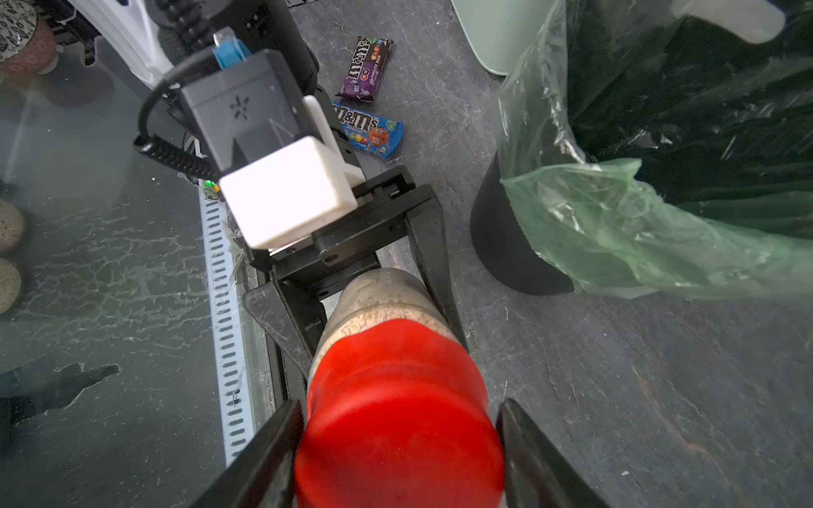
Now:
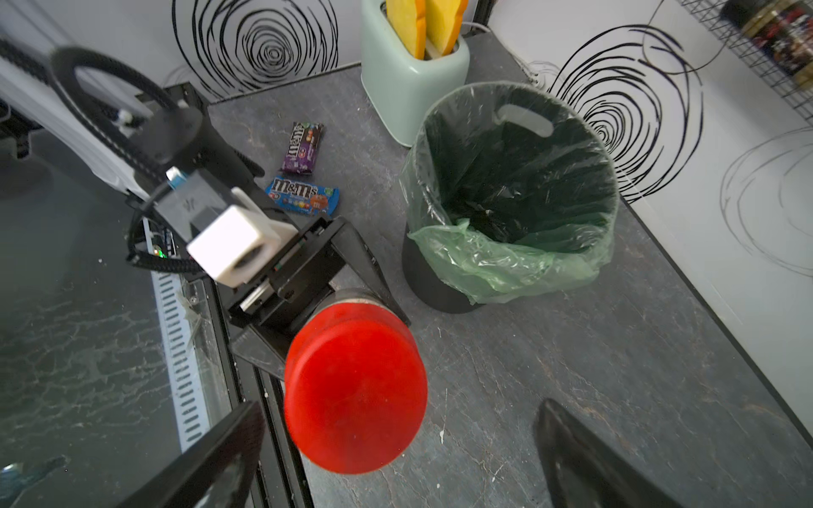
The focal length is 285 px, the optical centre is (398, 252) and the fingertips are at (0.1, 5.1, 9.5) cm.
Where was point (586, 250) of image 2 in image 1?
out of view
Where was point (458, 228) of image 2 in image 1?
[620, 170]
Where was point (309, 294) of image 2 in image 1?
[351, 260]
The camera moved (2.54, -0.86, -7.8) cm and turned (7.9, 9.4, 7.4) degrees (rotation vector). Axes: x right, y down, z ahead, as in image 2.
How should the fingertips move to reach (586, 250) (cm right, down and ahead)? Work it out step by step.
Match in image 1: out of view, so can't triangulate
Depth ≈ 24.5 cm
Right of the camera = (x - centre x) * depth / focal length = (586 - 398) * 24.5 / 285 = 16.2 cm
Down from the camera = (y - centre y) * depth / focal length = (250 - 252) * 24.5 / 285 = -0.2 cm
From the fingertips = (right, down, depth) - fingertips = (16.2, -0.2, 24.5) - (0.1, 5.1, 9.5) = (16.1, -5.3, 15.0) cm
Between the fingers? no
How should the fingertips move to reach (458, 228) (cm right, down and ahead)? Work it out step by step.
Match in image 1: (620, 170)
Lens distortion: small
With the camera's turn undone = (620, 170) rotated by (-7.9, -9.4, -7.4) degrees = (539, 196)
Shift in x = 539 - 458 = 81 px
Pixels from centre = 539 - 398 = 141 px
Depth = (focal length * move right - pixels from centre * move ahead) / shift = (285 * 2.54 - 141 * (-7.8)) / 81 = (723.9 - (-1099.8)) / 81 = 1823.7 / 81 = 22.5 cm
Right of the camera = (x - centre x) * depth / focal length = (458 - 398) * 22.5 / 285 = 4.7 cm
Down from the camera = (y - centre y) * depth / focal length = (228 - 252) * 22.5 / 285 = -1.9 cm
From the fingertips = (right, down, depth) - fingertips = (4.7, -1.9, 22.5) - (0.1, 5.1, 9.5) = (4.6, -7.0, 13.0) cm
Between the fingers? no
